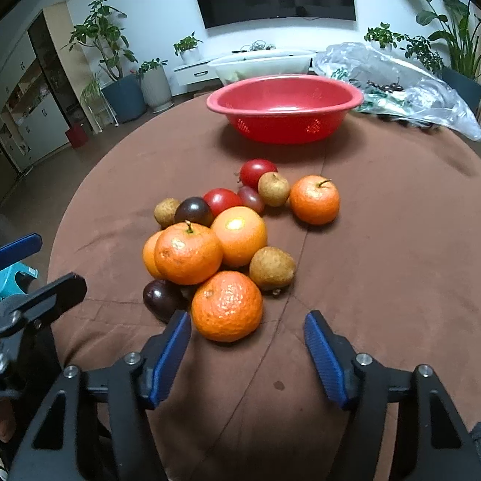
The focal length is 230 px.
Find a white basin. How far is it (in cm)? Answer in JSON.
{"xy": [234, 67], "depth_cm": 30.0}
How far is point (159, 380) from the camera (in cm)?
6.8
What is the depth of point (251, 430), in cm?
9.7
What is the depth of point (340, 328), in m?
0.121
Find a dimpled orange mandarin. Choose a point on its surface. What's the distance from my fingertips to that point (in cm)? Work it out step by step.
Where the fingertips would meet: pixel (248, 318), depth ≈ 12.9 cm
Dimpled orange mandarin: pixel (227, 303), depth ≈ 11.1 cm
Forward = object depth − fingertip depth = 11.1 − 12.9 = -1.8 cm
Right of the fingertips ≈ -1.0 cm
Down from the fingertips ≈ -1.3 cm
Distance = √(forward² + right² + down²) = √((-1.8)² + (-1.0)² + (-1.3)²) = 2.4 cm
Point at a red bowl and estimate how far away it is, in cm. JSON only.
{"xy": [277, 114], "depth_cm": 17.0}
